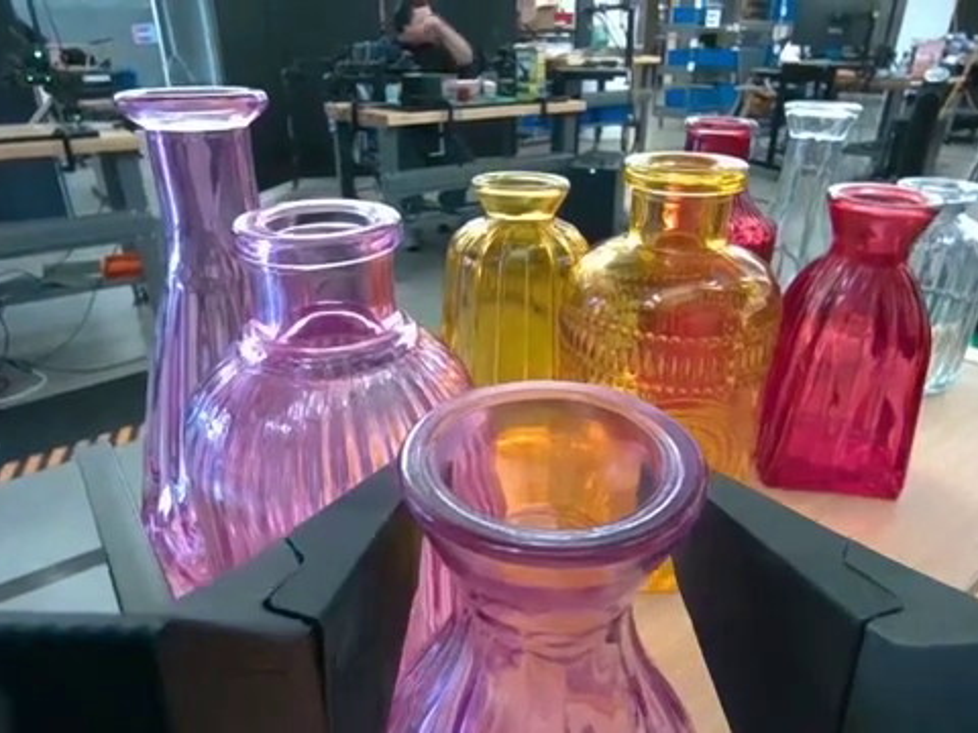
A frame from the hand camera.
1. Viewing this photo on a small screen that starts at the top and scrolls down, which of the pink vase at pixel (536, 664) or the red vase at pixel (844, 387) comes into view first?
the red vase
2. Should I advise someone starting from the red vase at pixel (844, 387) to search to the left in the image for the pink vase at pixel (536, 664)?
yes
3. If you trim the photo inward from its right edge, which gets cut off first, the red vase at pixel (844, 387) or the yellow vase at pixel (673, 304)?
the red vase
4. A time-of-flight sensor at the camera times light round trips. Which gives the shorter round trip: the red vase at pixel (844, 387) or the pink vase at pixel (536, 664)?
the pink vase
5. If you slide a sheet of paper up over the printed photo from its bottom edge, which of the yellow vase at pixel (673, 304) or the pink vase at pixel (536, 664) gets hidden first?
the pink vase
